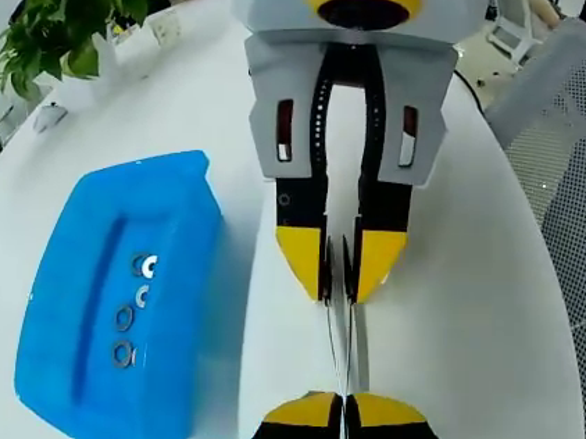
Depth reading at the spot at (x=506, y=43)? I need it in cm.
123.9 centimetres
Would you say the spot at (x=371, y=424) sits under 10 centimetres away from the camera?
Yes
For my depth test, please say which of the spot at (x=204, y=389) and the spot at (x=231, y=263) is the farther object.
The spot at (x=231, y=263)
